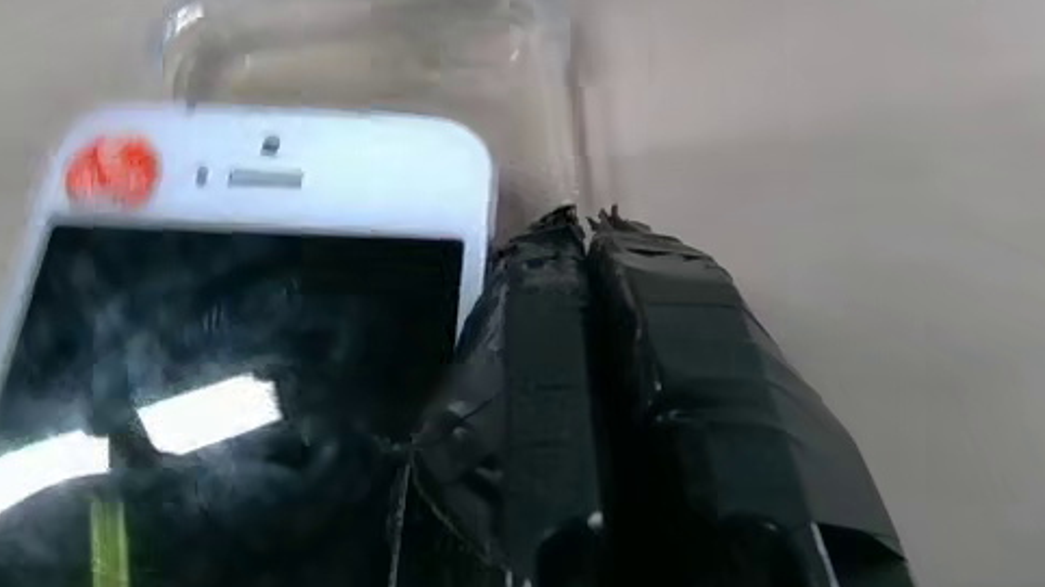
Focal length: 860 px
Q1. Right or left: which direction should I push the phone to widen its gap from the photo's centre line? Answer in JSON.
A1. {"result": "left"}

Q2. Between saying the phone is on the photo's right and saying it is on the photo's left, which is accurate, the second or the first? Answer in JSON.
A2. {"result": "the second"}

